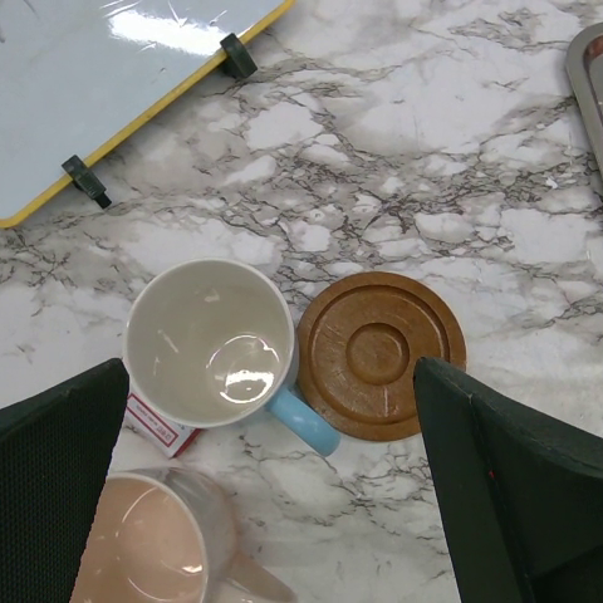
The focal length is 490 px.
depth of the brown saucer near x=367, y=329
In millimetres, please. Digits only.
323
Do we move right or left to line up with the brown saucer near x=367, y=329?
right
